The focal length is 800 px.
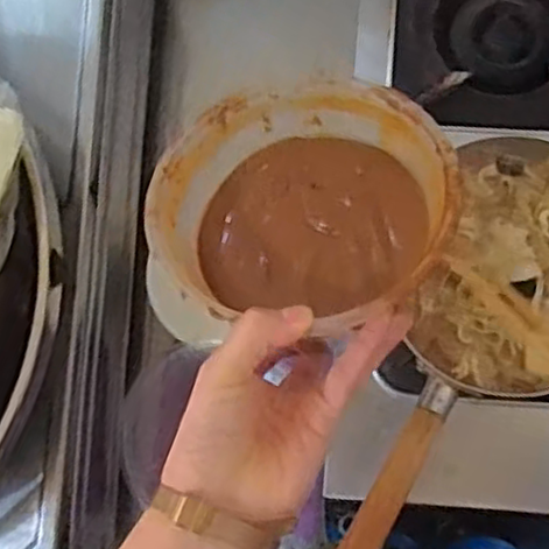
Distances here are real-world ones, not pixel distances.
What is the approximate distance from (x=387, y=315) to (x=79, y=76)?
37.3 centimetres

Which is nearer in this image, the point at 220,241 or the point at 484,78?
the point at 220,241

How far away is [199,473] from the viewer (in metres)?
0.352

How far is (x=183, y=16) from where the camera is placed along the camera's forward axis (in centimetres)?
78.9

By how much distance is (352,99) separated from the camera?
0.456 m

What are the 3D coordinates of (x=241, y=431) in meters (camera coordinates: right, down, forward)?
(-0.014, 0.070, 0.364)

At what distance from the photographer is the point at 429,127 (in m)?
0.427

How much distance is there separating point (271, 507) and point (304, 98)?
0.762ft

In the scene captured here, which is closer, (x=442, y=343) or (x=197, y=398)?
(x=197, y=398)

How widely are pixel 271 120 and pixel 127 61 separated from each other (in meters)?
0.260

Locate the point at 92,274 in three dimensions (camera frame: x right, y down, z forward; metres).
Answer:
(-0.141, -0.001, 0.648)

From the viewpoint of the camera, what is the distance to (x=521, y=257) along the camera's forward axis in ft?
1.774

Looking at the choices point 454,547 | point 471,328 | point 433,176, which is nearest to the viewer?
point 433,176

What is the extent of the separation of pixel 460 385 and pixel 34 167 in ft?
1.050

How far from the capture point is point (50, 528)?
604 millimetres

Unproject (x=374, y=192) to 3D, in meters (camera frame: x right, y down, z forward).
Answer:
(0.058, -0.047, 0.454)

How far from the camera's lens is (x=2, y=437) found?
546mm

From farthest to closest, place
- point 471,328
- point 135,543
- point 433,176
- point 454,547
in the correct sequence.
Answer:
point 454,547 > point 471,328 > point 433,176 > point 135,543

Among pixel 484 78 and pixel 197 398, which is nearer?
pixel 197 398

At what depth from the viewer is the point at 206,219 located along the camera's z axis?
0.467 metres

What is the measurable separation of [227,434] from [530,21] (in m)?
0.477

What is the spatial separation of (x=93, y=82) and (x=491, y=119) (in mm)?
325

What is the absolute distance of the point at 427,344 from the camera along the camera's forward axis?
548mm
